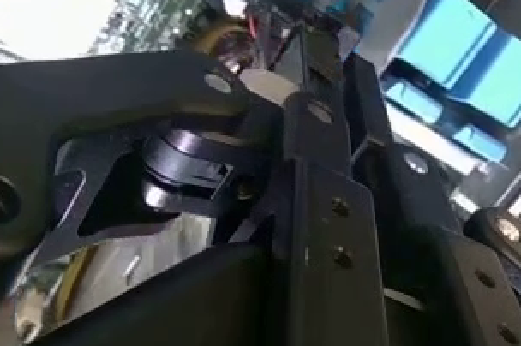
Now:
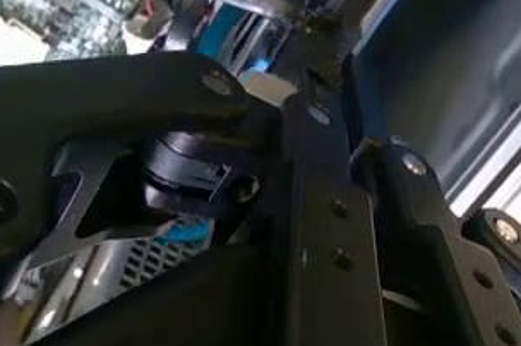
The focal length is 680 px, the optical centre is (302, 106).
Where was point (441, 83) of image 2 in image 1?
out of view
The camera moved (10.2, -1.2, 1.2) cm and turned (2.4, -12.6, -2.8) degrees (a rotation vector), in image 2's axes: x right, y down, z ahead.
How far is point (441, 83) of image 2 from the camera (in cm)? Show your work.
Same point in image 1: out of view, so can't triangulate
Estimated depth ≈ 23.6 cm
